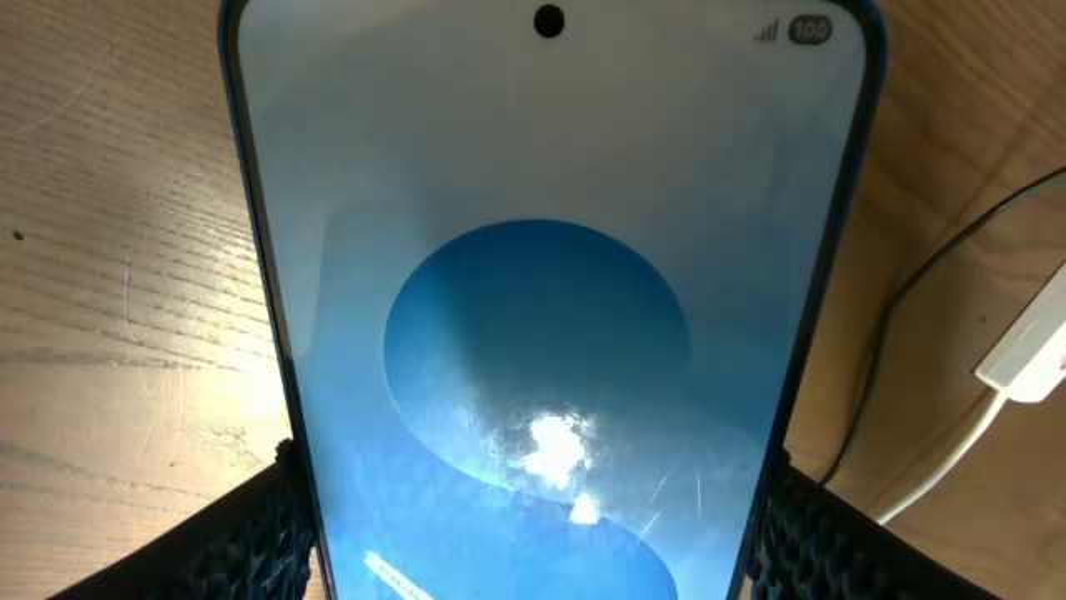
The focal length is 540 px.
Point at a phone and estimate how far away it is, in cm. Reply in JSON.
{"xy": [550, 175], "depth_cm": 6.9}
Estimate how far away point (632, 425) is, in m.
0.08
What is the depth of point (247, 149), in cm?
6.9
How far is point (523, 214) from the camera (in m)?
0.07
